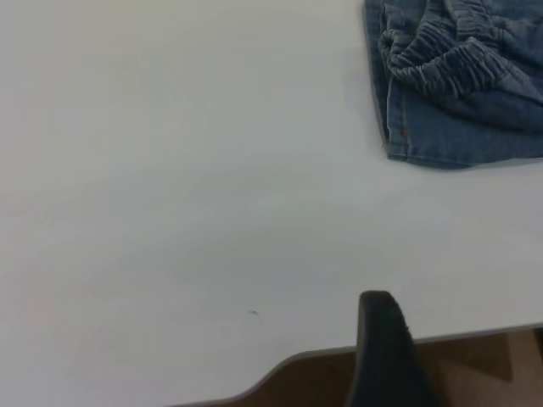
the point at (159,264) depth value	17 in
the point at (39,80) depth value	22 in
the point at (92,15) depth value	23 in
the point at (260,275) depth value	17 in
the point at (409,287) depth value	16 in
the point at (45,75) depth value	22 in
